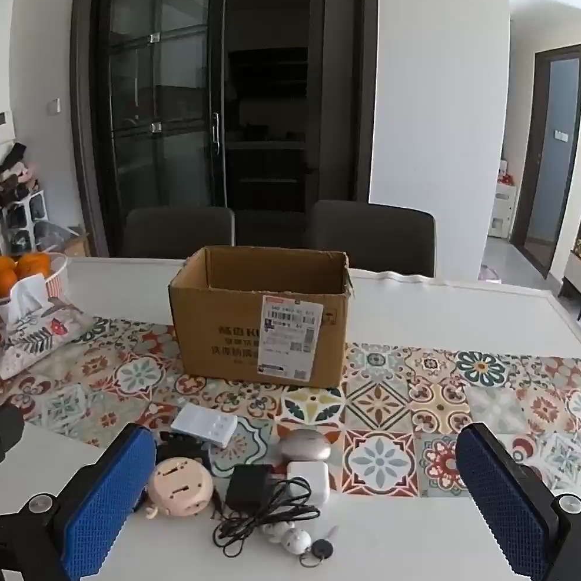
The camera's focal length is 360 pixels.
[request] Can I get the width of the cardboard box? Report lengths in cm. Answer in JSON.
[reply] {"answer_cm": 23.1}
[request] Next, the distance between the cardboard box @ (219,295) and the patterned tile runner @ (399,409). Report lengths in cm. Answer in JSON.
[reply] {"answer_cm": 28.6}
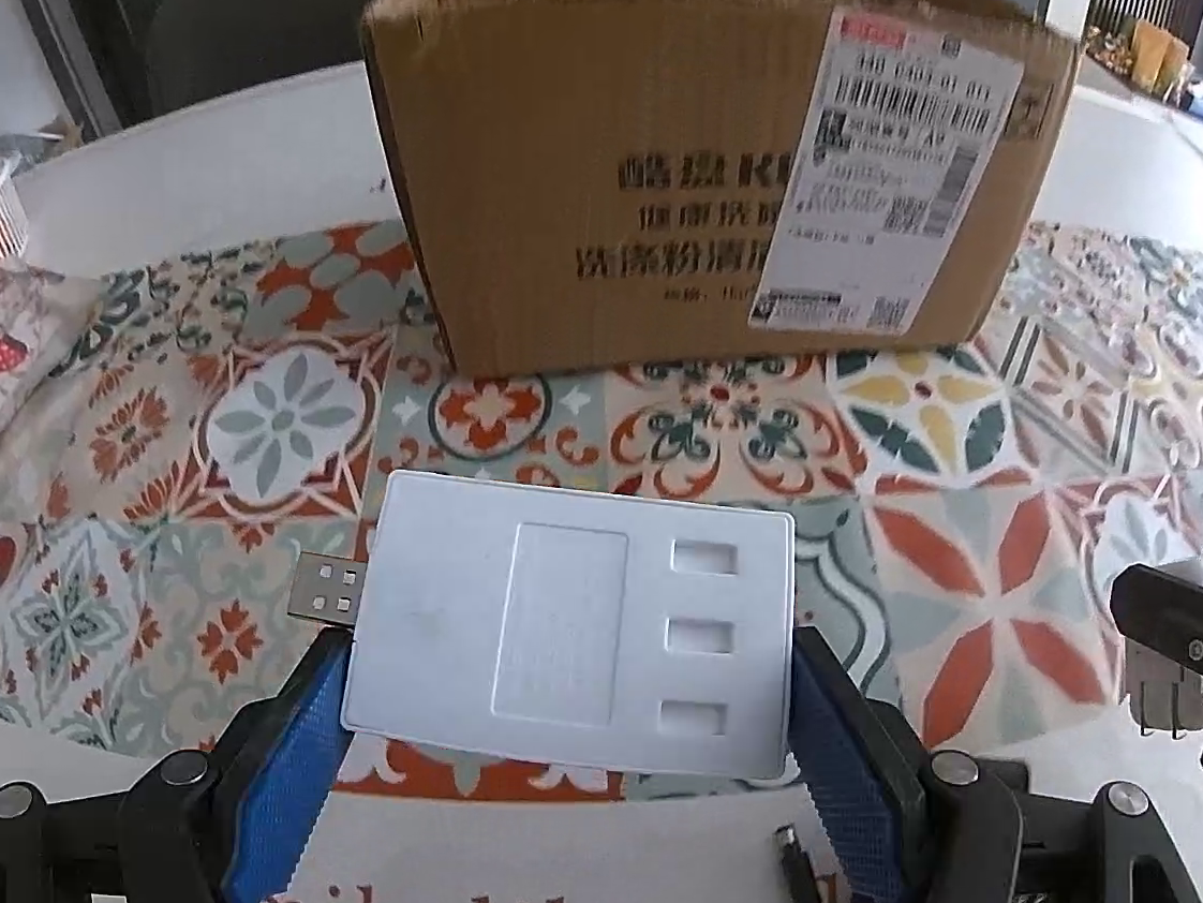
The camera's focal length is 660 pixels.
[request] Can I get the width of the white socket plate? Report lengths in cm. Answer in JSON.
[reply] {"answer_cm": 4.7}
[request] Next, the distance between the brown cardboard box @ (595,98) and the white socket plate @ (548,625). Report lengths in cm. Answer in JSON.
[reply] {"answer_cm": 14.4}
